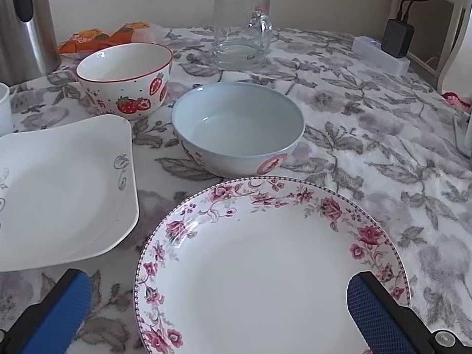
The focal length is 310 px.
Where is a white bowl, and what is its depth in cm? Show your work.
Pixel: (237, 129)
Edge pixels: (174, 130), (303, 130)
Size in pixels = 303 - 174 = 129 px
Actual size: about 10.9 cm
Distance = focal length * actual size / size in pixels = 310 * 10.9 / 129 = 26.2 cm
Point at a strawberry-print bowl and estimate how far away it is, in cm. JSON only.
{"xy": [111, 72], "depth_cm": 36.4}
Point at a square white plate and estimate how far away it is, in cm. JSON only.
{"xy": [53, 195], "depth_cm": 25.1}
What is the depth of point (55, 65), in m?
0.448
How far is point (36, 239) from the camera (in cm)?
21.6
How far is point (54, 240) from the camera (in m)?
0.217
